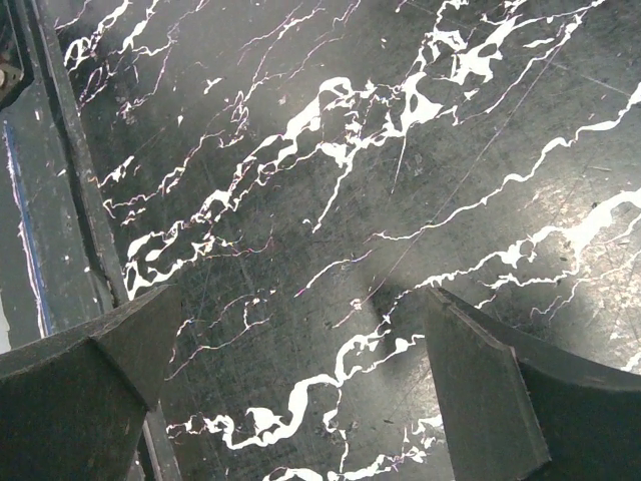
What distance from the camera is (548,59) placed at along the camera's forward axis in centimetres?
20.2

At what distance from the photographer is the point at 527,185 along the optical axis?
0.201m

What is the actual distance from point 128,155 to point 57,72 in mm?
140

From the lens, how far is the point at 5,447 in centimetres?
6.6

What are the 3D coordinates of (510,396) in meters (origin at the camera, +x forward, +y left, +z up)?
(0.083, -0.036, -0.030)

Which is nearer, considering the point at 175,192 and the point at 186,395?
the point at 186,395

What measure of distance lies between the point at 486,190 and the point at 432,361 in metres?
0.105

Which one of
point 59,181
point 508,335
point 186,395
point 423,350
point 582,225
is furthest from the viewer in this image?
point 59,181

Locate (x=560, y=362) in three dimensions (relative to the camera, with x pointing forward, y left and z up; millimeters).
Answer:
(80, -45, -23)

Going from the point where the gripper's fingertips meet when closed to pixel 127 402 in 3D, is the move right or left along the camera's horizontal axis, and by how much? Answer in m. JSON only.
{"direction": "left", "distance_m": 0.041}

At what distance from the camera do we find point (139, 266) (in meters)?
0.318

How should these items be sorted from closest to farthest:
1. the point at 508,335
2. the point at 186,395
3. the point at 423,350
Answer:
1. the point at 508,335
2. the point at 423,350
3. the point at 186,395

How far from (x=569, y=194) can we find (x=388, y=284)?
94 mm

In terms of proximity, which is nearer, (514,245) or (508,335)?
(508,335)

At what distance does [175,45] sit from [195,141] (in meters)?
0.081

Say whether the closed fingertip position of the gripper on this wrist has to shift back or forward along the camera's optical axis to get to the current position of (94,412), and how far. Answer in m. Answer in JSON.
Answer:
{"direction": "back", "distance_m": 0.057}

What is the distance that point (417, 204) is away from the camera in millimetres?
225

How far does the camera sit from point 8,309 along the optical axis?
39.1cm

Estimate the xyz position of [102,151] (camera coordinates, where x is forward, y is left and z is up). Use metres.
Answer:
(0.352, 0.177, 0.072)

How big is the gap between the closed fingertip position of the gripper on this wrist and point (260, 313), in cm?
12.1

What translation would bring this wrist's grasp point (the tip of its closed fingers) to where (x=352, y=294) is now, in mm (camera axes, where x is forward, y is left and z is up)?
(88, -25, -10)

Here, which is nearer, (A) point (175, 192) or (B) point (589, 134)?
(B) point (589, 134)

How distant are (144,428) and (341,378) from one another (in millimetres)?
156

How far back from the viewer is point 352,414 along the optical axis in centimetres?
23.0

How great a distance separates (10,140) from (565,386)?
1.658 ft

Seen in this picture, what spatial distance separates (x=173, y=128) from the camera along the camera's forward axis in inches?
12.41

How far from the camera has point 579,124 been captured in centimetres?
19.4
